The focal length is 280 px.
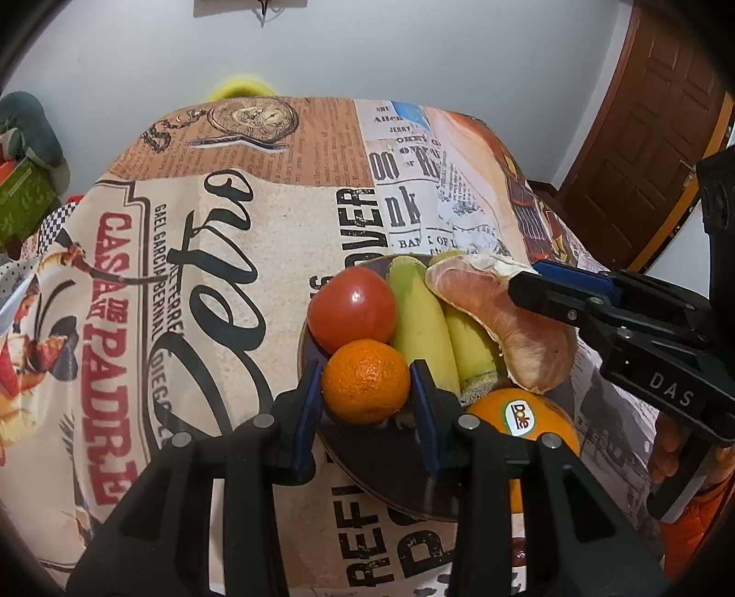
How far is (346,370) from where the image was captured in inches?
4.18

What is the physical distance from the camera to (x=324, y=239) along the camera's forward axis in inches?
9.30

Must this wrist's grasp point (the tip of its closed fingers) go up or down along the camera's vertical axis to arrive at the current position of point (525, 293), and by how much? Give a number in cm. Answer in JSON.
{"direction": "up", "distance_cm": 3.6}

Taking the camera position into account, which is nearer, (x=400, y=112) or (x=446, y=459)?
(x=446, y=459)

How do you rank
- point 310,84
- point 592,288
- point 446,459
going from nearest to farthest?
point 446,459
point 592,288
point 310,84

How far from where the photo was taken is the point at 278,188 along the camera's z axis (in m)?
0.26

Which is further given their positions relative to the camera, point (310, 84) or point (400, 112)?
point (310, 84)

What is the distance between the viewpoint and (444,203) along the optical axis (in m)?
0.28

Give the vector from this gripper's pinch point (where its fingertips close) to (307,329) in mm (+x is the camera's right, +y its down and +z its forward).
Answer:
(-34, -15, 26)

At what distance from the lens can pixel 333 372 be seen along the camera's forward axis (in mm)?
111

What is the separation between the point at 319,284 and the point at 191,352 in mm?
103

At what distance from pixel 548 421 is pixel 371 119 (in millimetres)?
425

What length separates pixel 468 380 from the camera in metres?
0.14

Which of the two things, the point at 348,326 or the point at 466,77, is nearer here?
the point at 348,326

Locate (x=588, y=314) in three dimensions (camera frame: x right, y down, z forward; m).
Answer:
(0.089, 0.007, 0.088)

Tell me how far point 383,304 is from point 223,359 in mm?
102

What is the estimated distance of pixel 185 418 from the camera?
0.400ft

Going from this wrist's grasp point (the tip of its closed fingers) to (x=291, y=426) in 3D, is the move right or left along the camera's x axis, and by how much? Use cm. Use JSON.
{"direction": "left", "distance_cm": 2.3}

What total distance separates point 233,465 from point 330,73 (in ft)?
3.92

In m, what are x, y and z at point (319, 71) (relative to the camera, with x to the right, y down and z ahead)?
(-0.187, -0.853, 0.815)

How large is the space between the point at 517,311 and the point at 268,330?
150 mm

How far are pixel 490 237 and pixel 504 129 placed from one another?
145.8cm

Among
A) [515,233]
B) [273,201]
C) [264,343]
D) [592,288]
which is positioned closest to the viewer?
[592,288]

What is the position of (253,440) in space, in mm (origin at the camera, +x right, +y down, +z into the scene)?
(-32, 40, 66)

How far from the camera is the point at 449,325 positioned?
168 millimetres

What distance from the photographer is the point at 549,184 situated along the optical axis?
1715mm

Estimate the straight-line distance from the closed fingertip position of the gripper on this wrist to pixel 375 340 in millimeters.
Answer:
16
